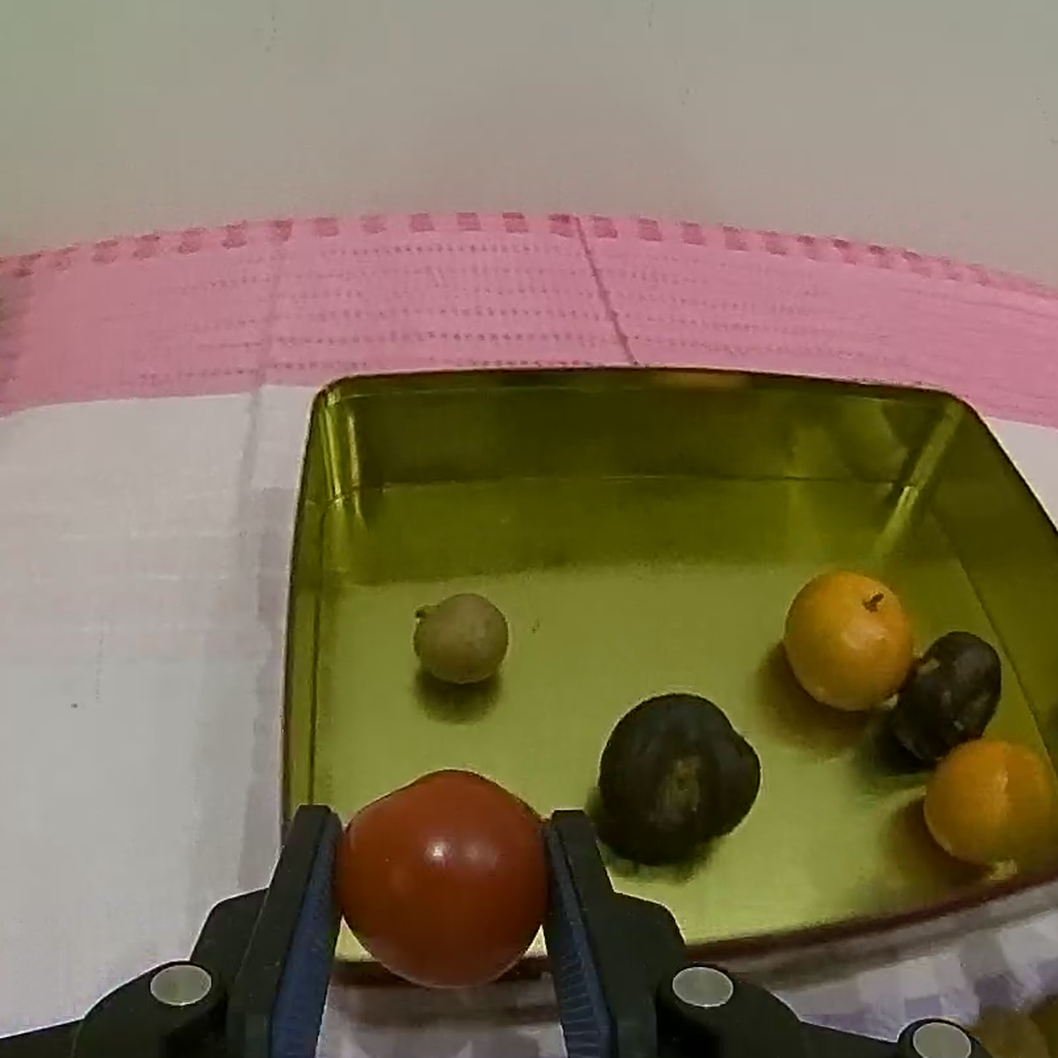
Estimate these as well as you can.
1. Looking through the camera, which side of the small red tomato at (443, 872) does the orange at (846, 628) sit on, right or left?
right
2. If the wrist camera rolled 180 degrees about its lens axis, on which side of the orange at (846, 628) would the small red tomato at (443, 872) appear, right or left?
right
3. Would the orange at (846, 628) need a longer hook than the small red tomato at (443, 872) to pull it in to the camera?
yes
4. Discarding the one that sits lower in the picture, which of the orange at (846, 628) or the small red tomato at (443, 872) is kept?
the orange
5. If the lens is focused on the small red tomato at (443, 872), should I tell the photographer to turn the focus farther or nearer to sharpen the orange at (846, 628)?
farther
